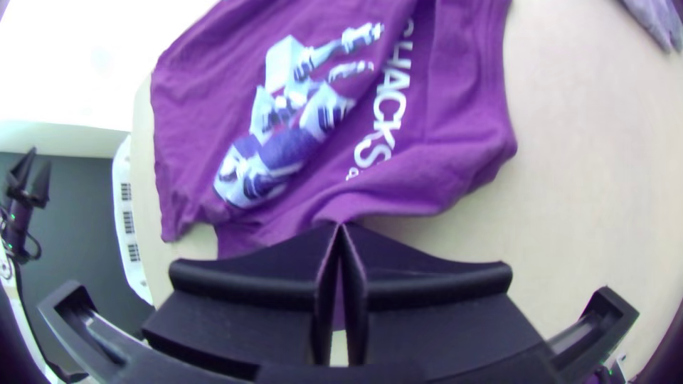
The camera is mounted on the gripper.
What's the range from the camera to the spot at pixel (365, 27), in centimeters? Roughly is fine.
19cm, roughly.
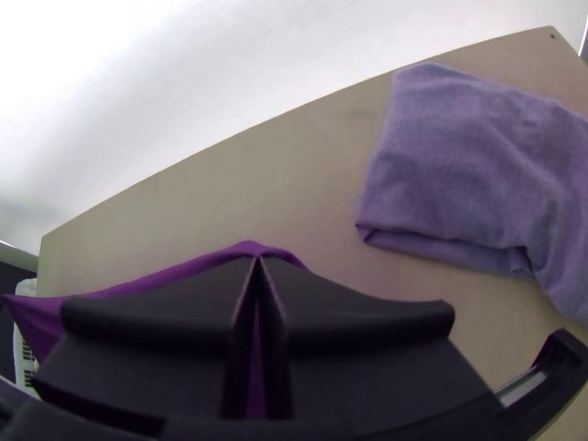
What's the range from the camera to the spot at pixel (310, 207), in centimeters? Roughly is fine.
26cm, roughly.
